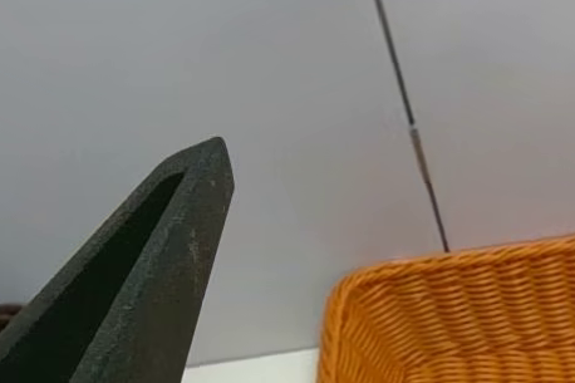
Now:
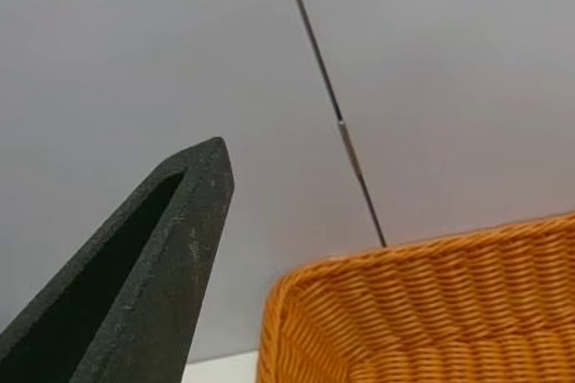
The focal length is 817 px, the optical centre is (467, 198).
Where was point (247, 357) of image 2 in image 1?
[305, 357]
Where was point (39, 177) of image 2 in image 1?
[111, 170]
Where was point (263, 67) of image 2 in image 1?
[338, 69]
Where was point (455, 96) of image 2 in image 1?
[529, 104]
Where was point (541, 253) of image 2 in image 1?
out of view
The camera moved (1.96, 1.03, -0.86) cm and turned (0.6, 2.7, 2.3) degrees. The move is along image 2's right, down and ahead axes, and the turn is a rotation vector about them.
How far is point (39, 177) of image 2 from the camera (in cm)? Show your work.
Match in image 1: (111, 170)
Lens distortion: small
Corrected for the turn = (111, 170) rotated by (-0.6, -2.7, -2.3) degrees = (64, 193)
Disparity in x = 64 - 39 = 25 px
Pixels from centre = 64 - 467 = -403 px
Depth = (focal length · move right - pixels from centre · move ahead) / disparity = (817 · 1.96 - (-403) · (-0.86)) / 25 = (1601.32 - 346.58) / 25 = 1254.74 / 25 = 50.2 cm
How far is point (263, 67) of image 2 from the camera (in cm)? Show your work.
Match in image 1: (338, 69)
Lens distortion: small
Corrected for the turn = (338, 69) rotated by (-0.6, -2.7, -2.3) degrees = (293, 83)
Disparity in x = 293 - 263 = 30 px
Pixels from centre = 293 - 467 = -174 px
Depth = (focal length · move right - pixels from centre · move ahead) / disparity = (817 · 1.96 - (-174) · (-0.86)) / 30 = (1601.32 - 149.64) / 30 = 1451.68 / 30 = 48.4 cm
